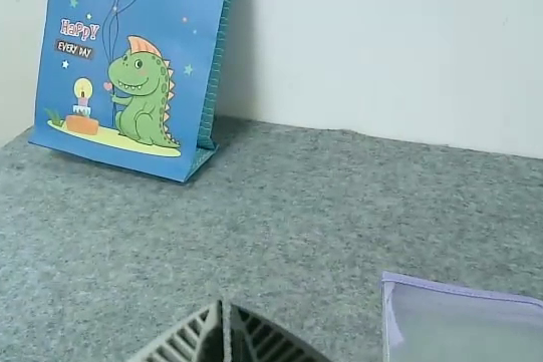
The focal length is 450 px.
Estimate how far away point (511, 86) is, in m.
0.437
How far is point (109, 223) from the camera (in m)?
0.417
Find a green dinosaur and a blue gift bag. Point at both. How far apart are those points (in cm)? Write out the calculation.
Green dinosaur: at (147, 86), depth ≈ 44.6 cm
Blue gift bag: at (191, 60), depth ≈ 43.2 cm
Gap across the image ≈ 5.0 cm
Depth gap = 44.6 − 43.2 = 1.4 cm
Distance = √(gap across the image² + depth gap²) = √(5.0² + 1.4²) = 5.2 cm
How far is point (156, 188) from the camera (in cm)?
45.4
